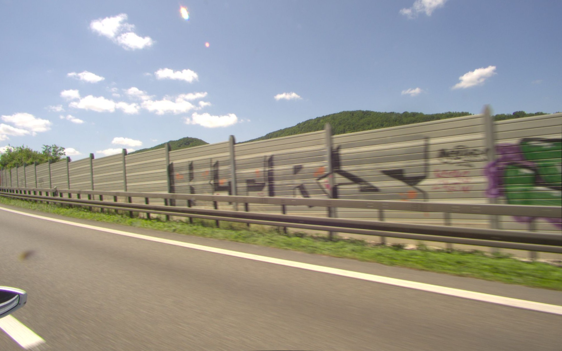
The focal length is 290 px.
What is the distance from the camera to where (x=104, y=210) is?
14.0 metres

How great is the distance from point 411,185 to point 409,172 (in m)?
0.34

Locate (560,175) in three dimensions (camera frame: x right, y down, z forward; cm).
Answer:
(591, -10, 607)

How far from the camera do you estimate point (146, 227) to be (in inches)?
394

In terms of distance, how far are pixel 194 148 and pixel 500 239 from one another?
1071 centimetres

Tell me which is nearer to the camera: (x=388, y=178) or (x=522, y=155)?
(x=522, y=155)

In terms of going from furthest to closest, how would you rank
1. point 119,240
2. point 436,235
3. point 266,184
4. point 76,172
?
point 76,172, point 266,184, point 119,240, point 436,235

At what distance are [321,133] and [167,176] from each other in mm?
7929

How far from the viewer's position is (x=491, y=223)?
6.70 metres

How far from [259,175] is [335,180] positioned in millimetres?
2924

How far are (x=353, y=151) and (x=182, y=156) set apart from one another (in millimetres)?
7768

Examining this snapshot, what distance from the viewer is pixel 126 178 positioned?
1548 centimetres

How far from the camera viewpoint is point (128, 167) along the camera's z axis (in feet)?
50.4

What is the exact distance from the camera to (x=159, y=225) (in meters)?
9.81

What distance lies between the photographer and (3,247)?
696 cm

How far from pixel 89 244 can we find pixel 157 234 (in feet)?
6.13

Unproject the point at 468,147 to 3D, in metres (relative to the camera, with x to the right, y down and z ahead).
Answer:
(4.52, -0.78, 6.94)

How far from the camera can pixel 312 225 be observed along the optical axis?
706 cm

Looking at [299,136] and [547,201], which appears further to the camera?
[299,136]

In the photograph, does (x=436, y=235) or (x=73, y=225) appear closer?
(x=436, y=235)

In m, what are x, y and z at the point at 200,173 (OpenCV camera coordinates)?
(-3.43, -0.28, 12.11)

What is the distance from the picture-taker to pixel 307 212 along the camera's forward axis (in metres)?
9.31

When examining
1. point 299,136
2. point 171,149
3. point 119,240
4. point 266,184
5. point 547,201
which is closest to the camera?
point 547,201
